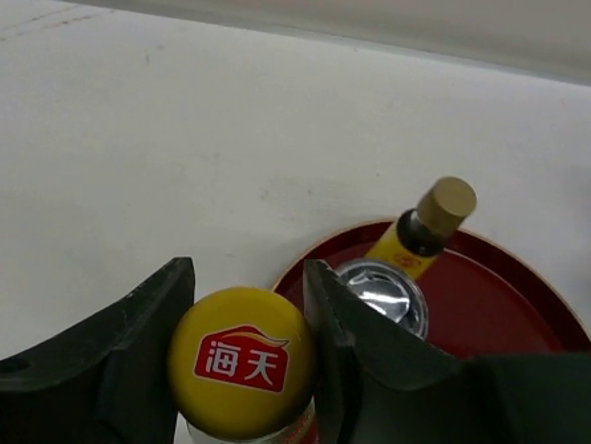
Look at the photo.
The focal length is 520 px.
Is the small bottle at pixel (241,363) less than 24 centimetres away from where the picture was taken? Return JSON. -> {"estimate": true}
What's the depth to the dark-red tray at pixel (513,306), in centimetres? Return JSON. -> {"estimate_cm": 47}
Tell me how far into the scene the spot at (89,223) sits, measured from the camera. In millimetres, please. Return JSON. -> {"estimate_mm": 425}
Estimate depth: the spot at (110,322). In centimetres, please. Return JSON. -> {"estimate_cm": 9}
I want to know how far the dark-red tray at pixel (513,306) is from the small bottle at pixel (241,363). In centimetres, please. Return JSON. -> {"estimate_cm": 42}
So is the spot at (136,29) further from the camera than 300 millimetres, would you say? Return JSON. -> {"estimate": true}
